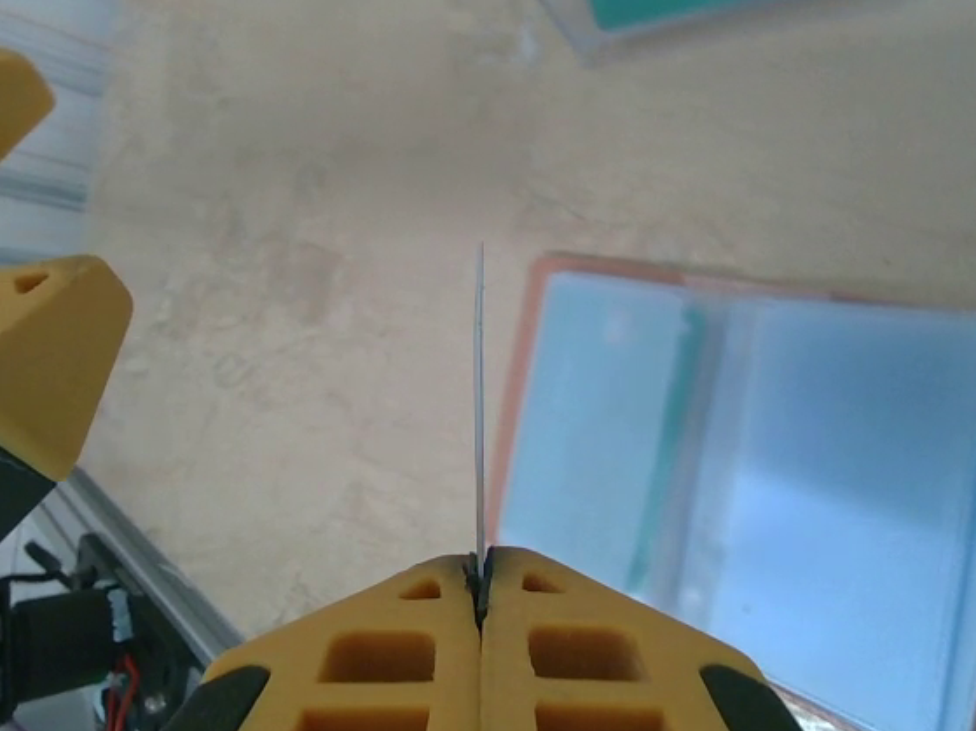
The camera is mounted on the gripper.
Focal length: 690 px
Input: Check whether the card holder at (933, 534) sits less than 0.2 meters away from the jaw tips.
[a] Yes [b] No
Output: a
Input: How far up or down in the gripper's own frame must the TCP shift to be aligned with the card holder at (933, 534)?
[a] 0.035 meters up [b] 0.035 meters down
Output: b
